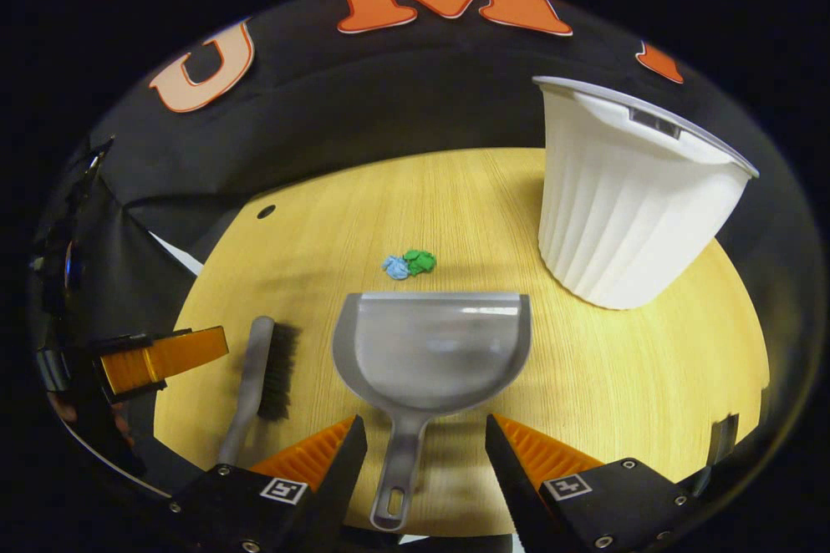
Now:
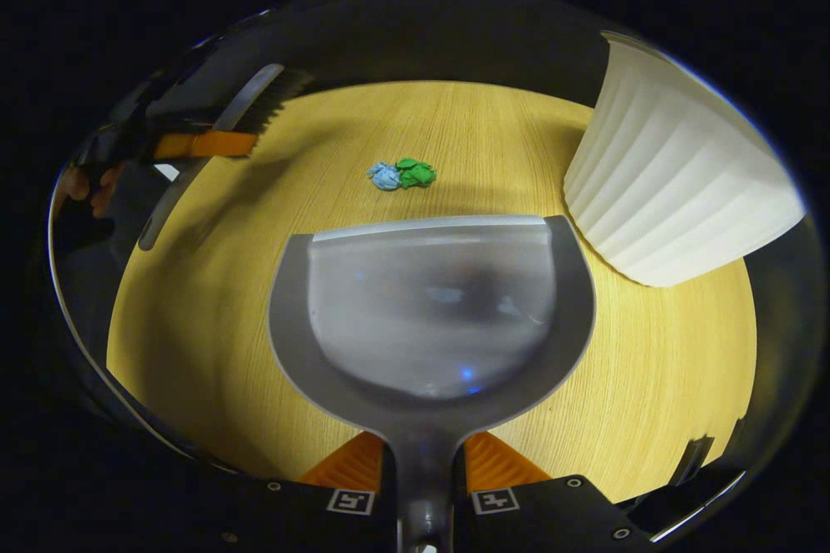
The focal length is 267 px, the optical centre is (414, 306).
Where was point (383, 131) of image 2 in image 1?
[384, 222]
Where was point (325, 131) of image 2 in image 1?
[333, 227]
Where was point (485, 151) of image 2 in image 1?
[470, 229]
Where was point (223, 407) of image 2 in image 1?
hidden
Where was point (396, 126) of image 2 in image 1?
[394, 216]
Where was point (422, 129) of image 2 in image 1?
[416, 217]
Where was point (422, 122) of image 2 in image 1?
[414, 209]
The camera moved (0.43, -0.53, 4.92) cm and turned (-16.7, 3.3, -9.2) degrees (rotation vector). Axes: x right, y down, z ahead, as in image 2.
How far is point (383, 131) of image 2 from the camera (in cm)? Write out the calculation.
In image 1: (384, 222)
Lens distortion: too large to triangulate
Depth ≈ 22.9 cm
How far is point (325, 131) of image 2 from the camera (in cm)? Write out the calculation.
In image 1: (333, 227)
Lens distortion: too large to triangulate
Depth ≈ 24.4 cm
